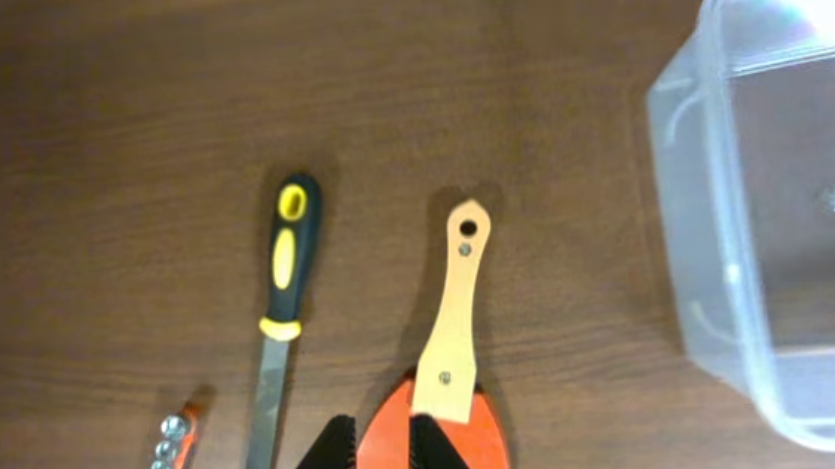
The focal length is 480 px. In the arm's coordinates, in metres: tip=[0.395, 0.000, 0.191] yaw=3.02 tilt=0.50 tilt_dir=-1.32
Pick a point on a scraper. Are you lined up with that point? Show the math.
Scraper: pixel (452, 318)
Where the gripper would land: (448, 329)
Gap right in the image: about 0.002 m
Gap up in the image: about 0.006 m
Image right, in the arm's axes = (cos(yaw), sin(yaw)) = (cos(3.02), sin(3.02)) = (-0.993, 0.121)
Image up, in the arm's axes = (-sin(yaw), cos(yaw)) = (-0.121, -0.993)
Move = gap right * image right + gap up * image up = 0.002 * (-0.993, 0.121) + 0.006 * (-0.121, -0.993) = (-0.003, -0.006) m
Target = tip + move = (0.395, 0.000) + (-0.003, -0.006) = (0.392, -0.006) m
Length of the move = sqrt((-0.003)^2 + (-0.006)^2) = 0.007 m
Lined up (within 0.02 m)? 0.007 < 0.02, so yes
